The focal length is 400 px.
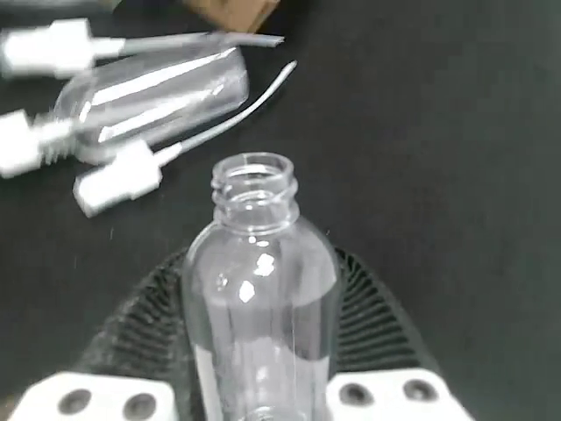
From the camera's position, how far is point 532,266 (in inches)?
13.16

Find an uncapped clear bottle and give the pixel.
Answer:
(259,289)

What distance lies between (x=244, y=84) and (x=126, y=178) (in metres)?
0.09

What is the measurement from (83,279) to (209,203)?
0.266 ft

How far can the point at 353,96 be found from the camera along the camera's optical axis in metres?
0.29

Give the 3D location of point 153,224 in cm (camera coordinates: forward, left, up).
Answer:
(23.4, 7.2, -1.1)

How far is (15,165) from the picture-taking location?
206 mm

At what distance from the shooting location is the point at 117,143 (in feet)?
0.72

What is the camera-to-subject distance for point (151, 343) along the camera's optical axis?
3.63 inches

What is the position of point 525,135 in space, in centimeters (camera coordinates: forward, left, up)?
(34.2, -21.4, 6.0)

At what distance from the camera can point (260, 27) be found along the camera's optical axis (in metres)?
0.26

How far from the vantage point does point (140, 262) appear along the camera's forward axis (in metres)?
0.23

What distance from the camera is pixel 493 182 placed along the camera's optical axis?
326 mm

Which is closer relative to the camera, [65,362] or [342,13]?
[65,362]

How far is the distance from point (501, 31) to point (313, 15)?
181 mm

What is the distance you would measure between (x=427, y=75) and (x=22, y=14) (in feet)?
0.90

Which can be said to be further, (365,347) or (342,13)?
(342,13)

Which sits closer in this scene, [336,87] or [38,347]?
[38,347]
